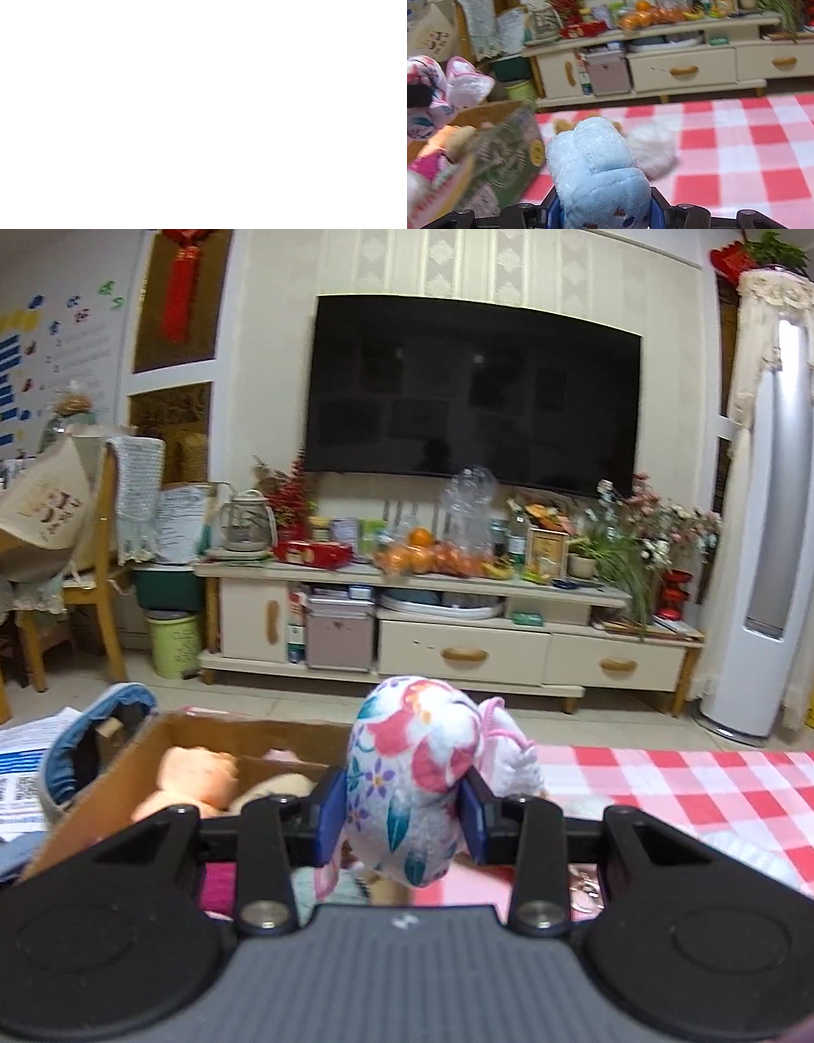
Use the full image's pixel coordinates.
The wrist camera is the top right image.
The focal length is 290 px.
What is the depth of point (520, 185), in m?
0.353
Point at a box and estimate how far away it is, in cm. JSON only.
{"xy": [497, 157], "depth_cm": 31.2}
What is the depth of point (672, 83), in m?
1.388
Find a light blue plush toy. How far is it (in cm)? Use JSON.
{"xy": [600, 184], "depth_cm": 11.3}
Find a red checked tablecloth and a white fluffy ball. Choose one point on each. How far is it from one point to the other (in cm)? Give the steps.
Red checked tablecloth: pixel (775, 157), depth ~ 31.9 cm
White fluffy ball: pixel (653, 151), depth ~ 33.7 cm
Offset in the image plane ~ 15.9 cm
Depth offset = 33.7 - 31.9 = 1.8 cm
Total distance = sqrt(offset in the image plane**2 + depth offset**2) = sqrt(15.9**2 + 1.8**2) = 16.0 cm
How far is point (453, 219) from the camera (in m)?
0.081
